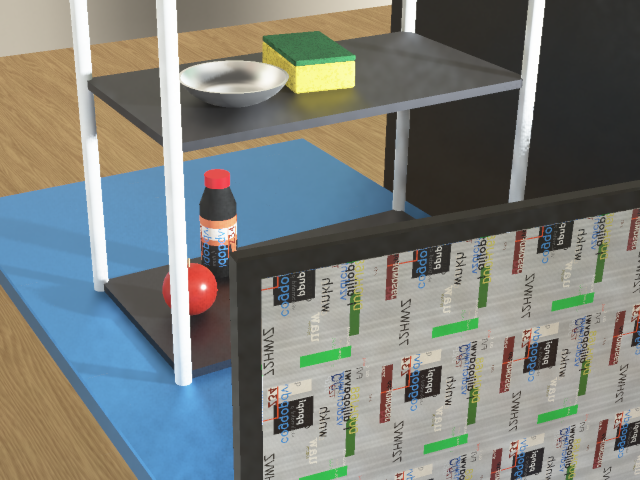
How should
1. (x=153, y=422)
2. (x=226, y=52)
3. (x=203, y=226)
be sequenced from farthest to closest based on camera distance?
1. (x=226, y=52)
2. (x=203, y=226)
3. (x=153, y=422)

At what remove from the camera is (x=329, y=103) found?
3.644 feet

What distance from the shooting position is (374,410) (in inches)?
16.75

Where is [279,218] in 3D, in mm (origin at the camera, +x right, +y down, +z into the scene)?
(-56, -29, 1474)

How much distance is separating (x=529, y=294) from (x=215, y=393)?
69.6cm

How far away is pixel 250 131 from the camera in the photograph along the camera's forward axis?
3.397ft

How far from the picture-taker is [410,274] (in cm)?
40.5

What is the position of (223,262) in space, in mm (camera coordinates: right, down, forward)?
(-116, 27, 1287)

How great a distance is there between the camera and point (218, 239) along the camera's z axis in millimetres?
1273

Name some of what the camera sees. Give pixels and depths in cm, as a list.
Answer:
- bottle (217, 222): 126.3 cm

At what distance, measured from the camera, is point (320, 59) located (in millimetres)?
1130

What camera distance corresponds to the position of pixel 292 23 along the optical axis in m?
5.753

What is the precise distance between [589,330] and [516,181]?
806 millimetres

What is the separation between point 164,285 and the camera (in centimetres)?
119.4

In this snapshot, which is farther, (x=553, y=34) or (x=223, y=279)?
(x=553, y=34)

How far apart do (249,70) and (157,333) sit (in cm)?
30.2

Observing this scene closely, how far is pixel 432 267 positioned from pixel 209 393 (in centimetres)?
71.4

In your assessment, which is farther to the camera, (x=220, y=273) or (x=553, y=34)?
(x=553, y=34)
